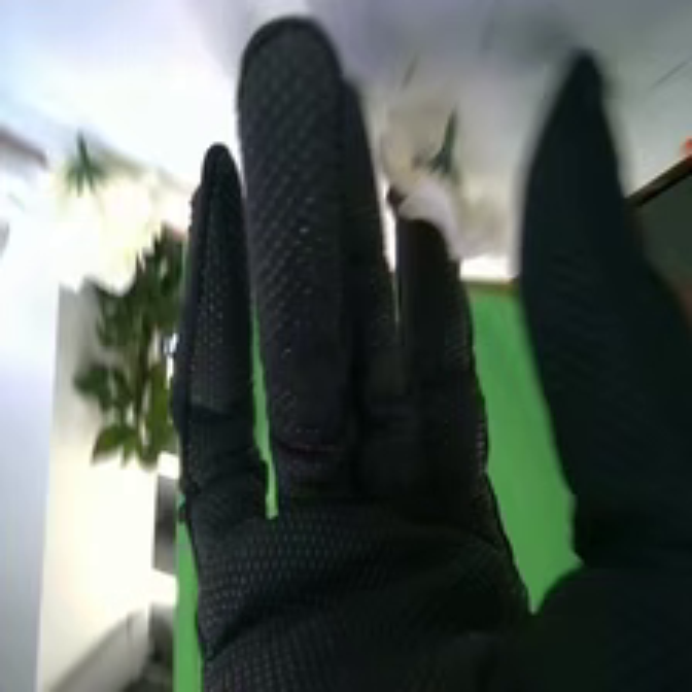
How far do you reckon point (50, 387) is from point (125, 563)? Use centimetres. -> Around 119.1 centimetres.
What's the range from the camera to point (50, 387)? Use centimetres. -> 247.2 centimetres from the camera.
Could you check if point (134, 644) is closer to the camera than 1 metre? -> no
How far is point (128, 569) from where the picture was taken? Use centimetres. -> Approximately 322.5 centimetres.
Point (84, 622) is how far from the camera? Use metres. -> 2.851 metres.
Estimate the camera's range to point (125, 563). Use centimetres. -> Roughly 317.4 centimetres.
